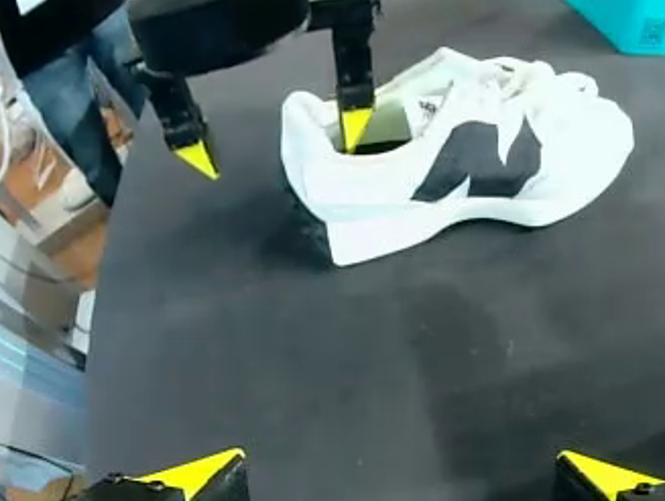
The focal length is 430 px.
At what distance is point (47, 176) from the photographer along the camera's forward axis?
2.106 m

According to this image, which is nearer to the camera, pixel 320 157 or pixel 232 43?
pixel 232 43

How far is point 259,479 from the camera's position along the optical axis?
25.8 cm

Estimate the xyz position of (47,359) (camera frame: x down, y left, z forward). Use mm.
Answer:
(156, 478, 575)

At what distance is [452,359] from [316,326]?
0.333ft

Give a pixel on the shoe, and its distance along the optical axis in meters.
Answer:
(482, 172), 0.272 meters

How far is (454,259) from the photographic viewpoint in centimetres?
31.2

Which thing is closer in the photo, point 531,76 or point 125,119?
point 531,76

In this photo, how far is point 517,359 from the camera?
0.850 ft

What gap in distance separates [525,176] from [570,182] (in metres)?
0.040

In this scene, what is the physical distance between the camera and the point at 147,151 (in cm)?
50.0

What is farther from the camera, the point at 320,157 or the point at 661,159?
the point at 661,159

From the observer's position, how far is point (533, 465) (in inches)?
8.61

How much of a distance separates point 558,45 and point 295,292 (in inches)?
17.23

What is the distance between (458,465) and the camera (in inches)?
9.13

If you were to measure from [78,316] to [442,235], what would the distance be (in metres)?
1.014

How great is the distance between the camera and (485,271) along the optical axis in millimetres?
300

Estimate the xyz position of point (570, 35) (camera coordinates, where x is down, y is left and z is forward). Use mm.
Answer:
(-298, -296, 452)
